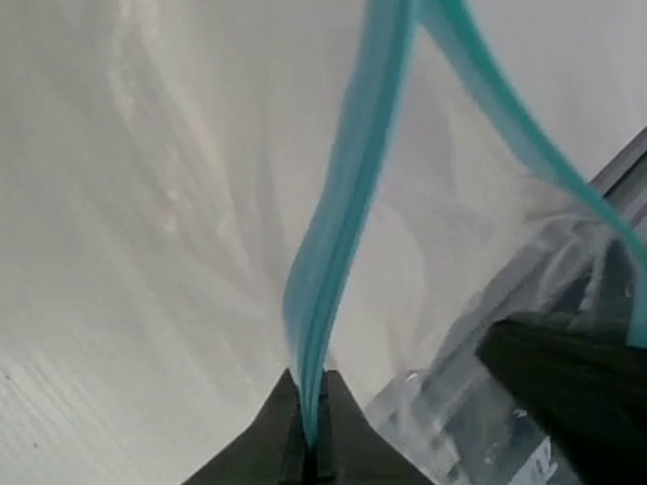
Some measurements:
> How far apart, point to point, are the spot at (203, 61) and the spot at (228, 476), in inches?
8.5 inches
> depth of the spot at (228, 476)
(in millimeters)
86 millimeters
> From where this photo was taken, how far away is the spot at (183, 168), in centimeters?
27.5 centimeters
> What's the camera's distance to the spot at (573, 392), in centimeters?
14.6 centimeters
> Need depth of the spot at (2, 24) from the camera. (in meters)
0.229 meters
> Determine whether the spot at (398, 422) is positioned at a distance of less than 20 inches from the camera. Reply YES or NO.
YES
